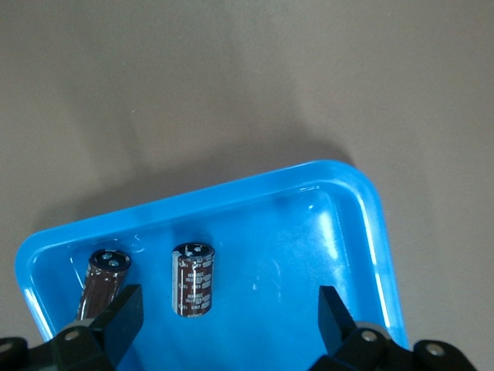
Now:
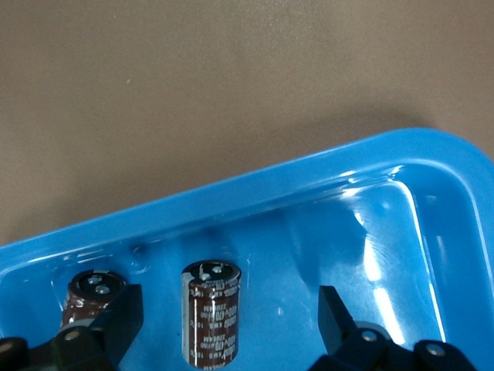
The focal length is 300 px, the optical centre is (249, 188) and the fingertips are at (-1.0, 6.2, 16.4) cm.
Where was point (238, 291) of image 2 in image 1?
[212, 263]
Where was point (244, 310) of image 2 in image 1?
[216, 277]
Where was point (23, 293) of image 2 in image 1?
[51, 265]
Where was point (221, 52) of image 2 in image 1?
[207, 89]
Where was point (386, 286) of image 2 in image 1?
[315, 261]
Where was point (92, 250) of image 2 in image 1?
[102, 236]
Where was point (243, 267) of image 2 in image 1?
[217, 247]
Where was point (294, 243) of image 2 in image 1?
[251, 231]
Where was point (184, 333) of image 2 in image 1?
[173, 292]
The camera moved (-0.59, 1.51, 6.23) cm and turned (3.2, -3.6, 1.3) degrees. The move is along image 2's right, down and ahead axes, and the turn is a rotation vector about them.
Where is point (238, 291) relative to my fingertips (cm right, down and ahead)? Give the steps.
Same point in image 1: (212, 263)
Lens distortion: small, but the shift is too small to rely on once the turn is undone
Estimated depth ≈ 14.7 cm
Right of the camera = (x - centre x) · depth / focal length = (238 - 249) · 14.7 / 300 = -0.5 cm
Down from the camera = (y - centre y) · depth / focal length = (291 - 188) · 14.7 / 300 = 5.0 cm
From the fingertips = (right, down, depth) - fingertips = (-0.5, 5.0, 14.7) - (-1.0, 6.2, 16.4) = (0.5, -1.2, -1.7) cm
Would the fingertips close on that exact spot? maybe
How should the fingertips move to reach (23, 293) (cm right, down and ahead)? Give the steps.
Same point in image 1: (51, 265)
Lens distortion: small
Corrected for the turn = (51, 265) rotated by (-3.2, 3.6, -1.3) degrees = (76, 284)
Parallax in x = 76 - 23 = 53 px
Pixels from centre = 76 - 249 = -173 px
Depth = (focal length · move right - pixels from centre · move ahead) / parallax = (300 · (-0.59) - (-173) · 6.23) / 53 = (-177 - (-1077.79)) / 53 = 900.79 / 53 = 17.0 cm
Right of the camera = (x - centre x) · depth / focal length = (23 - 249) · 17.0 / 300 = -12.8 cm
Down from the camera = (y - centre y) · depth / focal length = (293 - 188) · 17.0 / 300 = 6.0 cm
From the fingertips = (right, down, depth) - fingertips = (-12.8, 6.0, 17.0) - (-1.0, 6.2, 16.4) = (-11.8, -0.2, 0.6) cm
Would the fingertips close on that exact spot? no
